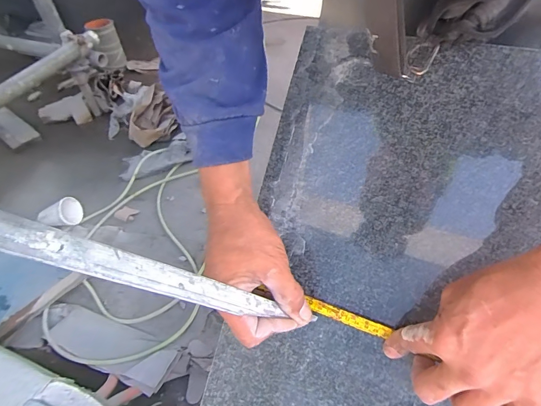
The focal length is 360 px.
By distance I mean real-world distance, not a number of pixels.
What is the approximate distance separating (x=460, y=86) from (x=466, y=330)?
0.776ft

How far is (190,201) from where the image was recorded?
3.578ft

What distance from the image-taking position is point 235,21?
1.025 feet

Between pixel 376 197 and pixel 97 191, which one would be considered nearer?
pixel 376 197

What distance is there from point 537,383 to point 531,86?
0.856 ft

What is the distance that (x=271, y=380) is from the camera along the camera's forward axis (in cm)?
38.9

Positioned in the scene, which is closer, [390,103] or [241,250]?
[241,250]

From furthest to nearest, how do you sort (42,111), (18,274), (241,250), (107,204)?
(42,111) → (107,204) → (18,274) → (241,250)

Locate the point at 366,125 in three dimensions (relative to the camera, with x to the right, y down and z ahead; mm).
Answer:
(102, -82, 383)

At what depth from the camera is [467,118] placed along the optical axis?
1.147 feet

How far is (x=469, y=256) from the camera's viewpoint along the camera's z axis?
0.337 m

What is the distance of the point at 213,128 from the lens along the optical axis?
0.322m

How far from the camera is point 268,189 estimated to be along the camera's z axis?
0.411 metres

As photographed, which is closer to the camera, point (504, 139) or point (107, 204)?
point (504, 139)

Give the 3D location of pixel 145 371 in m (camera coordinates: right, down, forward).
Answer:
(-0.246, 0.334, 0.736)

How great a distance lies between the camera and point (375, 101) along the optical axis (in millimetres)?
382

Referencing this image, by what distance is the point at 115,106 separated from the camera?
4.342 ft

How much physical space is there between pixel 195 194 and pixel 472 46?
2.866 ft

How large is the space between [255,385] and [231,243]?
0.175m

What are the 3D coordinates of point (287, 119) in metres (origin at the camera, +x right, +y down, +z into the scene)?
(0.019, -0.095, 0.412)

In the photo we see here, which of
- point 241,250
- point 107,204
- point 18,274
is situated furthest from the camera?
point 107,204

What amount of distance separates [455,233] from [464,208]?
0.026m

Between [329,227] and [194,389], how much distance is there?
0.536m
